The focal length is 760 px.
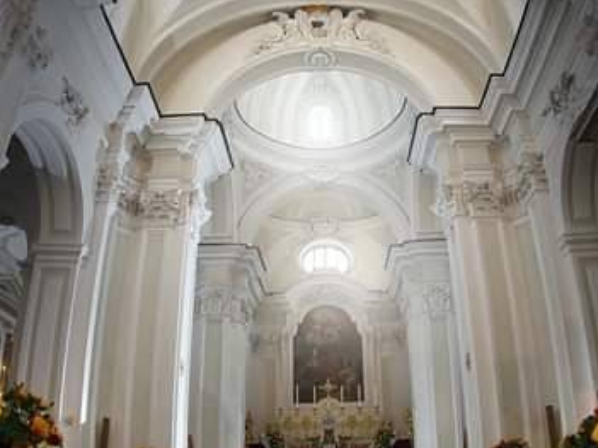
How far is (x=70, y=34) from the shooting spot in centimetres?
949

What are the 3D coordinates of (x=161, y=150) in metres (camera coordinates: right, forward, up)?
(-2.33, 12.91, 1.25)

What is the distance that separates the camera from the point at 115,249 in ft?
39.1

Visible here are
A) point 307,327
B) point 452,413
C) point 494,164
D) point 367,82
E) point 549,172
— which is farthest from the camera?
point 307,327

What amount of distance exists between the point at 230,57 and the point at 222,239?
5.92 meters

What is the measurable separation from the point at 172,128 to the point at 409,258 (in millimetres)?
7423

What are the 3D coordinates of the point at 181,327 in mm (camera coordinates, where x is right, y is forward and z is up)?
(-1832, 12030, -1613)

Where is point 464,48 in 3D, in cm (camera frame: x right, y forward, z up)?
(293, 1330, 311)

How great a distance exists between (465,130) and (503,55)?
4.55 feet

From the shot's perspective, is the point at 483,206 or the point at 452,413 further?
the point at 452,413

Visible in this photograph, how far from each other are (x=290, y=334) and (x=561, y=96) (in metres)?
15.0

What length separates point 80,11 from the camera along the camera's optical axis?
941 centimetres

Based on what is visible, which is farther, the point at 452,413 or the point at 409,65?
the point at 452,413

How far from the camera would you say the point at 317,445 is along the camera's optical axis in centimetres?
2166

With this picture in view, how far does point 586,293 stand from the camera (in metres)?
9.80

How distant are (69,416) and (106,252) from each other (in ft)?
8.12

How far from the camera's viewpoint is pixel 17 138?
9.87 metres

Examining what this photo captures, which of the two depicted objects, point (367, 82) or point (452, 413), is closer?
point (452, 413)

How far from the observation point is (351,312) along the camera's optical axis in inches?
942

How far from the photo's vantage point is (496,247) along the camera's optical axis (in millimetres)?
12214

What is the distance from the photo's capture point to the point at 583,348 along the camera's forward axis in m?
9.63

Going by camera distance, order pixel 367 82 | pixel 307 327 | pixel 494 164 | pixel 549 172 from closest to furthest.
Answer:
1. pixel 549 172
2. pixel 494 164
3. pixel 367 82
4. pixel 307 327

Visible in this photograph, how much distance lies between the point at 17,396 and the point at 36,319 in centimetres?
627
